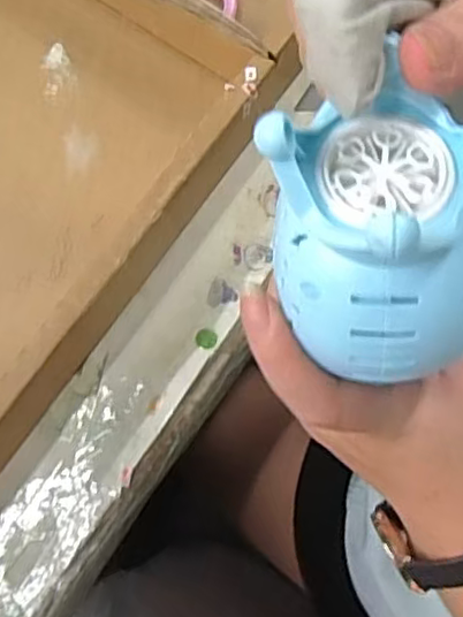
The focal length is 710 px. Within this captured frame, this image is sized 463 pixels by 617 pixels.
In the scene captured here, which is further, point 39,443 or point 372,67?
point 39,443

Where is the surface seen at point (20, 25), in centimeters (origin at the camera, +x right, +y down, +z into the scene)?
(-12.2, -16.4, 39.8)

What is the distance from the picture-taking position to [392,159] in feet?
0.608

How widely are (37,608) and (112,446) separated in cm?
7.9

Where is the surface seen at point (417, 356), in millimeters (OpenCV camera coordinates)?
(52, 12, 198)

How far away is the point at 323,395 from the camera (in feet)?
0.714

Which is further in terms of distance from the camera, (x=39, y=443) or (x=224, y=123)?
(x=39, y=443)

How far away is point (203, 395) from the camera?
369mm

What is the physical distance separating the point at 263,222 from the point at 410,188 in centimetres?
19.8

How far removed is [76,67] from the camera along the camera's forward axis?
15.35 inches

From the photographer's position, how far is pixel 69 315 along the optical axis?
0.318m

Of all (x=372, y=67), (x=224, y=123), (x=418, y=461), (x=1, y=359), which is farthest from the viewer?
(x=1, y=359)

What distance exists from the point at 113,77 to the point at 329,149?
9.33 inches

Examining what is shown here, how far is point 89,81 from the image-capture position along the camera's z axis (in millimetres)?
389

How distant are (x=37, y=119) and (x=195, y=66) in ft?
0.301

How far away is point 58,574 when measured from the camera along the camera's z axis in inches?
14.19

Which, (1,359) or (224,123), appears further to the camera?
(1,359)

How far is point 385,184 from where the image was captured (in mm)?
182

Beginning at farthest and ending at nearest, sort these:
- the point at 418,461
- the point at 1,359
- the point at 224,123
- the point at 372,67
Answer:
the point at 1,359 → the point at 224,123 → the point at 418,461 → the point at 372,67

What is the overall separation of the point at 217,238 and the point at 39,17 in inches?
6.64

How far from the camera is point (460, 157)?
0.182 m

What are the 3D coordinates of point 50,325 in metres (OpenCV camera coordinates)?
(-0.078, 0.005, 0.317)

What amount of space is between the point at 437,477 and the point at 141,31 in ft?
0.924
